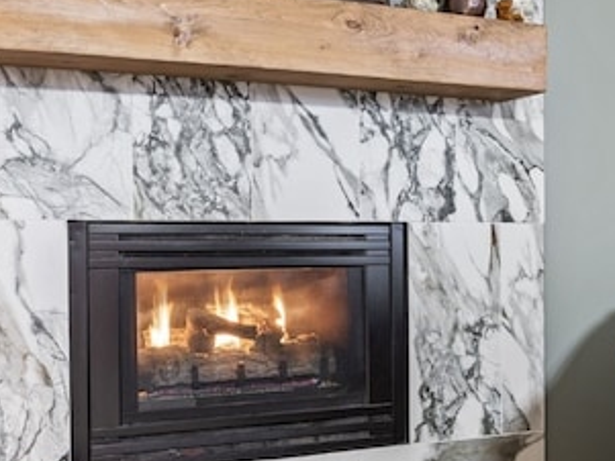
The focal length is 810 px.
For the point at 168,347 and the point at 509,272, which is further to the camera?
the point at 509,272

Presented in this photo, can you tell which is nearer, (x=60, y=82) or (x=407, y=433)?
(x=60, y=82)

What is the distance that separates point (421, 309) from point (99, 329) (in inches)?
36.1

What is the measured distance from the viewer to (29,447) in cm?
185

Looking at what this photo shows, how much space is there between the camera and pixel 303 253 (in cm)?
216

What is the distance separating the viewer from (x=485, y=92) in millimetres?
2274

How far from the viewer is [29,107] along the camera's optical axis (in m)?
1.88

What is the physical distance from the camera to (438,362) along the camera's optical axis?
7.65 ft

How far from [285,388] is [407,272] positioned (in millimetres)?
480

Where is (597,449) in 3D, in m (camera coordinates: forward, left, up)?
(2.64, -0.92, -0.70)

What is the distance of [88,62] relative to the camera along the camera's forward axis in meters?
1.82

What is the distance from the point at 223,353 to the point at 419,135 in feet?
2.72

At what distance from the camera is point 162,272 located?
2.02 m

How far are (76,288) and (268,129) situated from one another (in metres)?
0.65

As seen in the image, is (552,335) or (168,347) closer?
(168,347)

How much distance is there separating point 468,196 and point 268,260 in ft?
2.15

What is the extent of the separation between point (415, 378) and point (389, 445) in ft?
0.66

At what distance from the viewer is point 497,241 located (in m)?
2.43

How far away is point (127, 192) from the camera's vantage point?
1.97 meters

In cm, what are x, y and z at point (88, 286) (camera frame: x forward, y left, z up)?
(191, 53, -14)

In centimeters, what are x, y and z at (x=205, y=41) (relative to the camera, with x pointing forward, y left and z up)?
(185, 24, 43)
